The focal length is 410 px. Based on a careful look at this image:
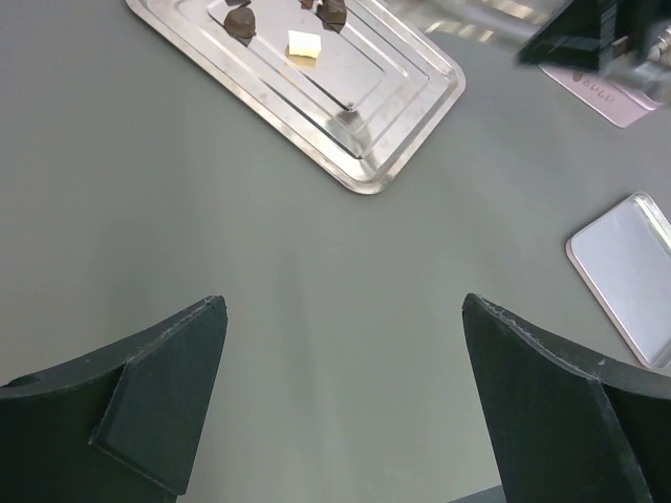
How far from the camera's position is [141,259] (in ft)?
1.135

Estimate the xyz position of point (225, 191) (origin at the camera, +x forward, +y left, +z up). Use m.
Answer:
(0.389, 0.109, 0.058)

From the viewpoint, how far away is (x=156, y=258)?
350mm

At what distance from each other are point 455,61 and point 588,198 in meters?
0.257

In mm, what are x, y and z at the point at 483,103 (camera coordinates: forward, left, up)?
(539, -189, 197)

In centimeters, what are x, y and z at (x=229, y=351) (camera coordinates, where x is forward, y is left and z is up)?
(34.4, 9.4, -8.4)

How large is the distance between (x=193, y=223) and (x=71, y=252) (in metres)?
0.098

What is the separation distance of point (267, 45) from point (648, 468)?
499 millimetres

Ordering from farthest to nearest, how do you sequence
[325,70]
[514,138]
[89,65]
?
[514,138] → [325,70] → [89,65]

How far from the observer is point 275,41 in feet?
1.531

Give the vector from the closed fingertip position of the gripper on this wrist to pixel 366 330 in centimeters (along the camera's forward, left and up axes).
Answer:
(23.8, -2.3, -5.5)

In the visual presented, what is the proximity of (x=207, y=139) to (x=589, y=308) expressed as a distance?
18.52 inches

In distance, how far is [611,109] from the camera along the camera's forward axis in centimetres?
60.3

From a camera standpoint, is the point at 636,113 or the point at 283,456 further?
the point at 636,113

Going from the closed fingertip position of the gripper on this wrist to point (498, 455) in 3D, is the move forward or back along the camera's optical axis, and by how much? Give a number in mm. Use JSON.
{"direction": "back", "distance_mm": 35}

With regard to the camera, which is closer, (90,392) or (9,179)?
(90,392)

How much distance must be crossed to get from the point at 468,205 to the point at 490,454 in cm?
26.2

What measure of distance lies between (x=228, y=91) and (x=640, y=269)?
21.70 inches

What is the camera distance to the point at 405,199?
450 millimetres

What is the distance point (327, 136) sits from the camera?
1.461 feet

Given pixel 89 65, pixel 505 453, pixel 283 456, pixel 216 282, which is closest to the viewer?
pixel 505 453

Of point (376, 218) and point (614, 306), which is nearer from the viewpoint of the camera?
point (376, 218)

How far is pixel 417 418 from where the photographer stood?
376 millimetres

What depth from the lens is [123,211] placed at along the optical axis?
0.354 meters

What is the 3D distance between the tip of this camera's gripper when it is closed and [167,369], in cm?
6.5

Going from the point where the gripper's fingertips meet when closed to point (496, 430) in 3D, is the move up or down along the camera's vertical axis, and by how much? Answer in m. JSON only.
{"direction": "down", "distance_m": 0.031}

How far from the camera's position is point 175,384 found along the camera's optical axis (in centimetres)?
10.8
